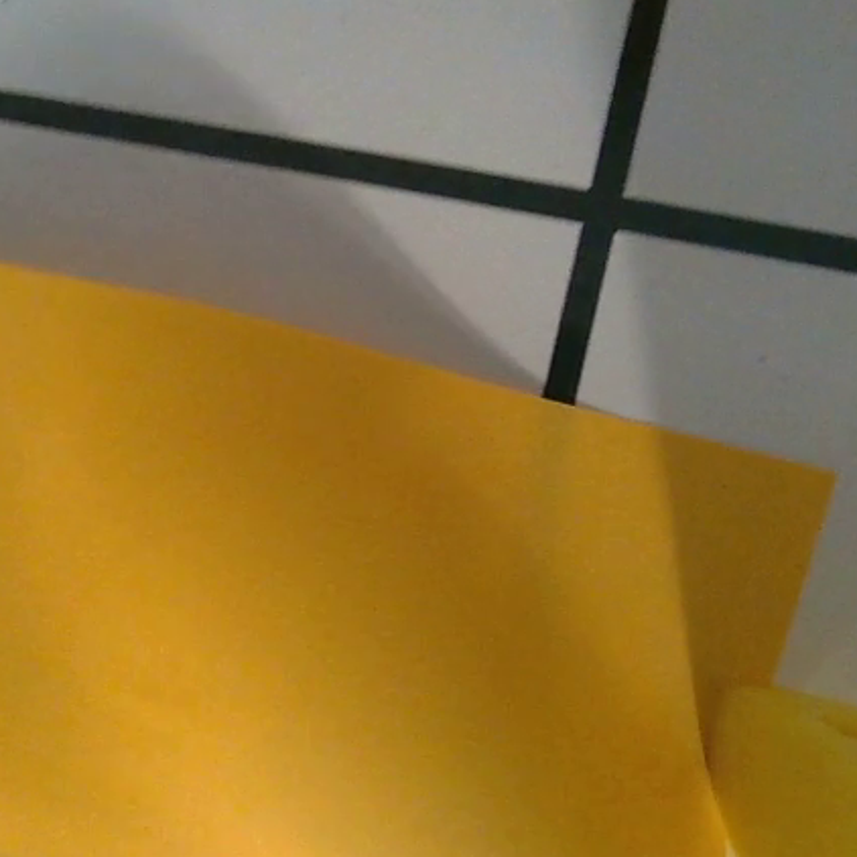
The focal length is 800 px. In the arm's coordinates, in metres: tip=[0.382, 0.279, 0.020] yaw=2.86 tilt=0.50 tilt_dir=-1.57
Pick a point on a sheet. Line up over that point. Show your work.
Sheet: pixel (275, 658)
Going straight down, the gripper lands at: (340, 718)
Error right in the picture: about -0.008 m
Error up in the picture: about 0.007 m
Picture right, in the arm's axes = (cos(yaw), sin(yaw)) = (cos(2.86), sin(2.86)) = (-0.961, 0.278)
Picture up, in the arm's axes = (-sin(yaw), cos(yaw)) = (-0.278, -0.961)
Move = error right * picture right + error up * picture up = -0.008 * (-0.961, 0.278) + 0.007 * (-0.278, -0.961) = (0.006, -0.009) m
Goal = tip + move = (0.382, 0.279) + (0.006, -0.009) = (0.388, 0.270) m
Distance to move = sqrt(0.006^2 + (-0.009)^2) = 0.011 m
Lined up to begin with (within 0.02 m)? 0.011 < 0.02, so yes
